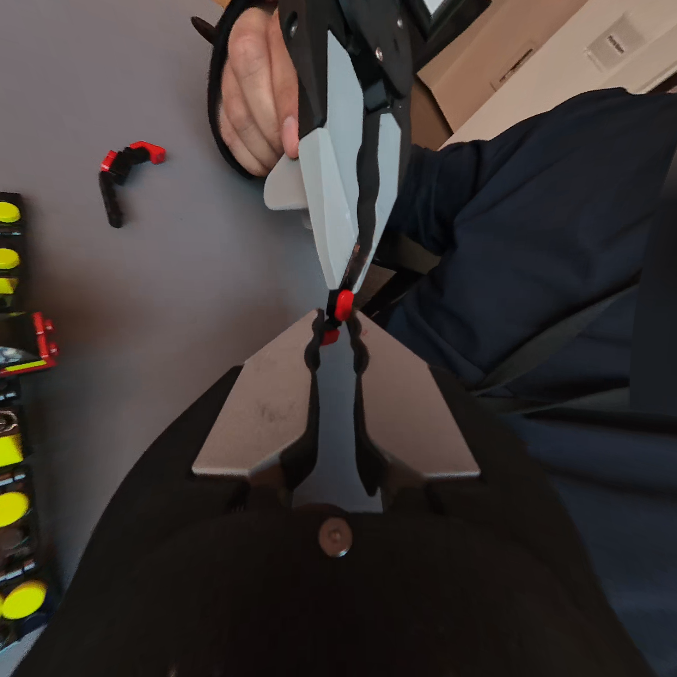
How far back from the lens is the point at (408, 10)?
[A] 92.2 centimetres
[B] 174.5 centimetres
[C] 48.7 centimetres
C
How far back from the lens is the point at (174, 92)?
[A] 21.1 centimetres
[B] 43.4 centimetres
A
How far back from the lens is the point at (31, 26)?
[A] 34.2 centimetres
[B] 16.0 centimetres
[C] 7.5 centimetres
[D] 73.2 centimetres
B
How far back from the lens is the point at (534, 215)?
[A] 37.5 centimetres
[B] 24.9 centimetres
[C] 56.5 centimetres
B
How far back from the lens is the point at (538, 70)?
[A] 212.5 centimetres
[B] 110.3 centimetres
A
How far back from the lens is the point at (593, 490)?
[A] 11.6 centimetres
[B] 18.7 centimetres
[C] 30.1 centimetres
B
